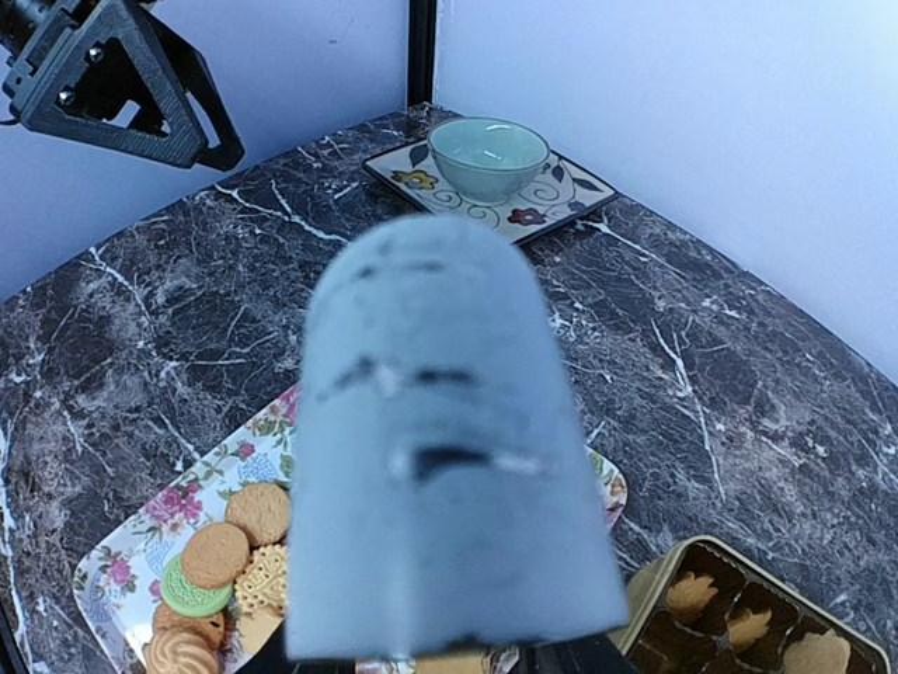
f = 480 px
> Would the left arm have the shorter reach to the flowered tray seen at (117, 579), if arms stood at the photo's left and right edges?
yes
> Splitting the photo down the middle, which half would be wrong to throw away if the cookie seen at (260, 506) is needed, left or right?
left
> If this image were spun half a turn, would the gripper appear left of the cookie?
yes
